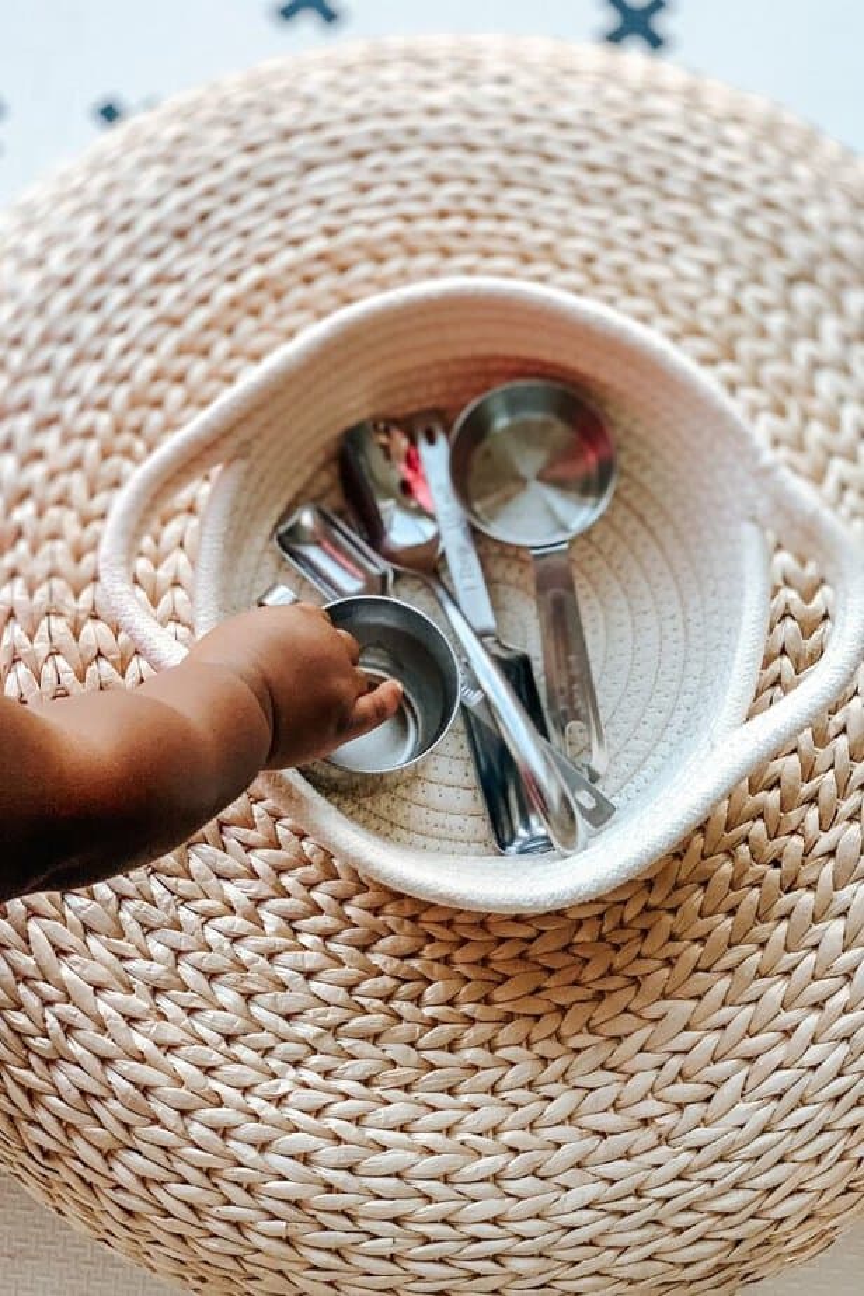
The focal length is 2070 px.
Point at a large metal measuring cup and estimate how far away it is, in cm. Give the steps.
Position in the image: (543, 511)
Opposite edges: (518, 382), (599, 772)
Span in the image = √((599 − 518)² + (772 − 382)²) = 398 px
Actual span ≈ 14.0 cm
Depth = focal length × actual span ÷ span in the image = 2070 × 14.0 ÷ 398 = 72.8 cm
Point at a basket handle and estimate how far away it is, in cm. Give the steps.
Position in the image: (135, 519)
Opposite edges: (124, 629), (227, 393)
Span in the image = √((227 − 124)² + (629 − 393)²) = 257 px
Actual span ≈ 8.0 cm
Depth = focal length × actual span ÷ span in the image = 2070 × 8.0 ÷ 257 = 64.4 cm
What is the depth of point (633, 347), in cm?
67.3
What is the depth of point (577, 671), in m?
0.702
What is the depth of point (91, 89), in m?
0.881
